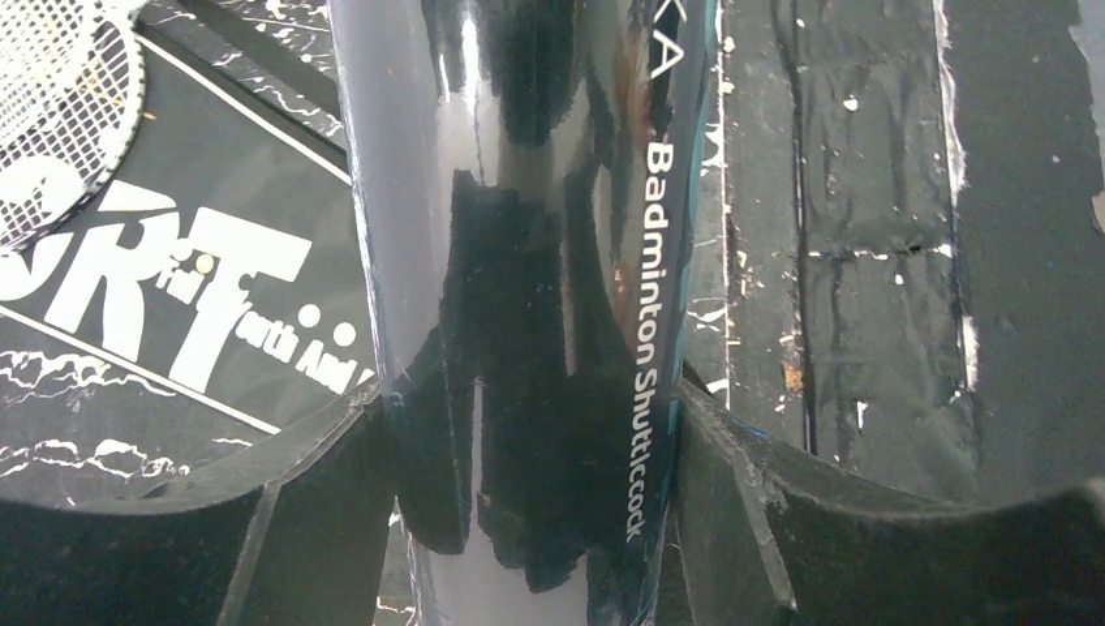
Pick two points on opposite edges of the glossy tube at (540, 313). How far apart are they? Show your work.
Physical size ≈ 5.5 cm
Edge pixels: (374, 313), (682, 313)
Apparent size = 682 − 374 = 308 px
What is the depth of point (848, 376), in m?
0.256
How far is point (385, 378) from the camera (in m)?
0.111
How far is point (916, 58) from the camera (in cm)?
27.0
